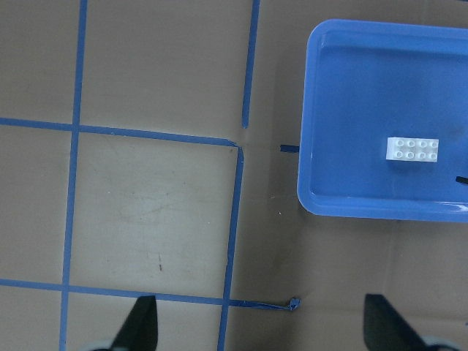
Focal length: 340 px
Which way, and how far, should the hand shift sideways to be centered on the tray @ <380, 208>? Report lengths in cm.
19.0 cm right
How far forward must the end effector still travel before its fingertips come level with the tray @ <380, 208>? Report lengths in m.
0.320 m
